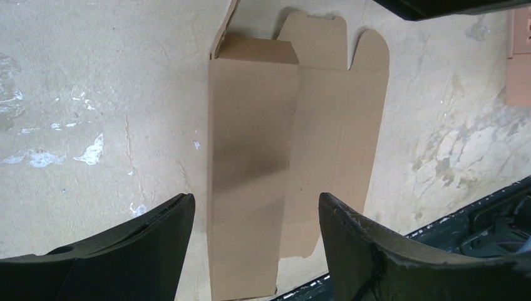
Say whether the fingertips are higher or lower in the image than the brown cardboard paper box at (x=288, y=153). lower
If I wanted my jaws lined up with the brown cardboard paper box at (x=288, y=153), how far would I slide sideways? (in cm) 2.0 cm to the right
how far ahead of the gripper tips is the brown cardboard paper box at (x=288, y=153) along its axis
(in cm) approximately 3.4 cm
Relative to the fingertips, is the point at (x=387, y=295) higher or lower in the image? lower
